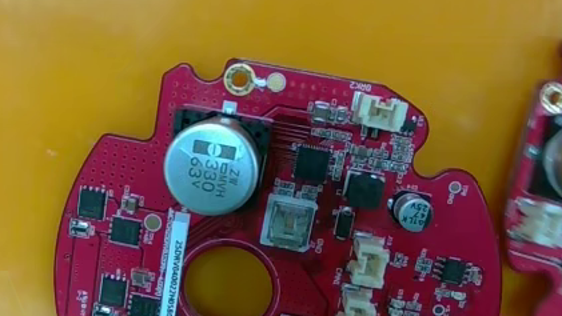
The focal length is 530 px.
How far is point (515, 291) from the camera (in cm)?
12.2
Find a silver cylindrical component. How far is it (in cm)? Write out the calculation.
Pixel: (215, 166)
Endpoints: (193, 124), (231, 211)
Size in pixels = √((231 − 193)² + (211 − 124)²) = 95 px
True size ≈ 1.7 cm
Distance from the camera = focal length × true size / size in pixels = 530 × 1.7 / 95 = 9.5 cm
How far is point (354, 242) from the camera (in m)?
0.105
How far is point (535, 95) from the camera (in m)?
0.110
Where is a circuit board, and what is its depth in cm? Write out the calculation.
Pixel: (383, 299)
Endpoints: (58, 241), (499, 279)
Size in pixels = √((499 − 58)² + (279 − 241)²) = 443 px
True size ≈ 9.4 cm
Distance from the camera = focal length × true size / size in pixels = 530 × 9.4 / 443 = 11.2 cm
